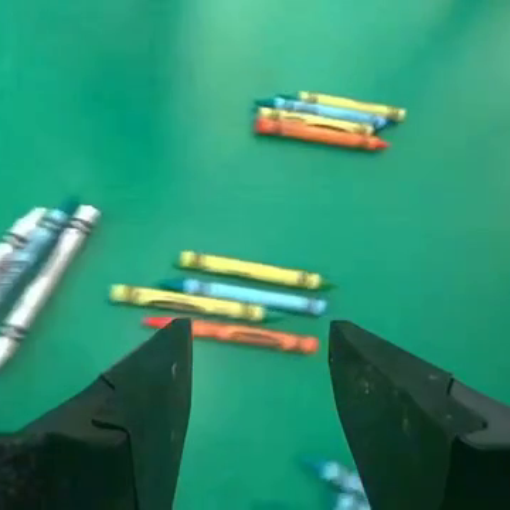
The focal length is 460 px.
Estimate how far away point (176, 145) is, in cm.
26.9
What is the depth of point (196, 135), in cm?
27.4
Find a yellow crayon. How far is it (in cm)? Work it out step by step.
Pixel: (214, 264)
Edge pixels: (180, 258), (324, 283)
Size in pixels = sqrt((324 - 180)^2 + (283 - 258)^2) = 146 px
True size ≈ 8.3 cm
Distance from the camera = focal length * true size / size in pixels = 460 * 8.3 / 146 = 26.2 cm
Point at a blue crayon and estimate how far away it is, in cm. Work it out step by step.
Pixel: (284, 302)
Edge pixels: (164, 281), (324, 308)
Size in pixels = sqrt((324 - 164)^2 + (308 - 281)^2) = 162 px
True size ≈ 9.0 cm
Distance from the camera = focal length * true size / size in pixels = 460 * 9.0 / 162 = 25.6 cm
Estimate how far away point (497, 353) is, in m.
0.283
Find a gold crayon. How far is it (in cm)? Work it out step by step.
Pixel: (142, 296)
Edge pixels: (110, 292), (267, 314)
Size in pixels = sqrt((267 - 110)^2 + (314 - 292)^2) = 159 px
True size ≈ 8.3 cm
Distance from the camera = focal length * true size / size in pixels = 460 * 8.3 / 159 = 24.0 cm
